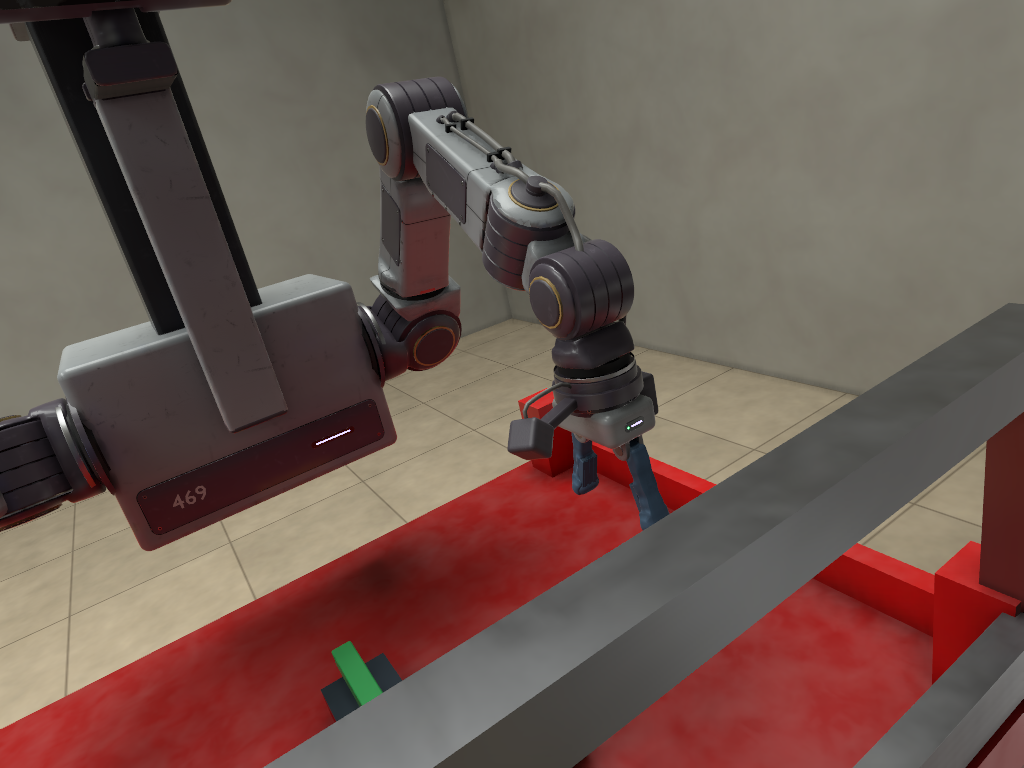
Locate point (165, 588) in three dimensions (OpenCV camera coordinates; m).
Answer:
(-1.328, 0.784, 2.524)

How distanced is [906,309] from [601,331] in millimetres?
2454

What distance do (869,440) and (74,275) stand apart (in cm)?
411.4

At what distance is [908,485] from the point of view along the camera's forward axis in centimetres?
33.0

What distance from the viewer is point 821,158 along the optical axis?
2.53m

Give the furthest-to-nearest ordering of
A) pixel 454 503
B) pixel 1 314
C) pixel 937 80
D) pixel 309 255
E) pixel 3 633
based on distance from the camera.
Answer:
pixel 309 255
pixel 1 314
pixel 3 633
pixel 937 80
pixel 454 503

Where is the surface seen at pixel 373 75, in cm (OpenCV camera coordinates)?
(-86.9, -193.6, 413.4)

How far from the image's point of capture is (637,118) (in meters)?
3.24

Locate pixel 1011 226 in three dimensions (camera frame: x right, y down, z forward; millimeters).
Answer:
(1587, -501, 2093)

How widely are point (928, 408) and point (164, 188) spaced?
60.9cm

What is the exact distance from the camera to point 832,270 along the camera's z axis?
2.67 metres

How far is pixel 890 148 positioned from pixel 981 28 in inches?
16.59

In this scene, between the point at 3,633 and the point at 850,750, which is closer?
the point at 850,750

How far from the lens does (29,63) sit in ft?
10.66

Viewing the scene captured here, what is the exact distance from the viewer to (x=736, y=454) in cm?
254.8

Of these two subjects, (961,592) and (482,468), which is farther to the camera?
(482,468)

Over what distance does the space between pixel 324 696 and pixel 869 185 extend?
2537 millimetres

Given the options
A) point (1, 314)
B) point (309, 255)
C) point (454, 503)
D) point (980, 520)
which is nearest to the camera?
point (454, 503)

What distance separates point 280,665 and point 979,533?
6.414 ft

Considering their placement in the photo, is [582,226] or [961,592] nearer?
[961,592]

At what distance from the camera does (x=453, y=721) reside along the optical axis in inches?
8.56

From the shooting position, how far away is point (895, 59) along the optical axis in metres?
2.20

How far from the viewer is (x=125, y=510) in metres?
0.67
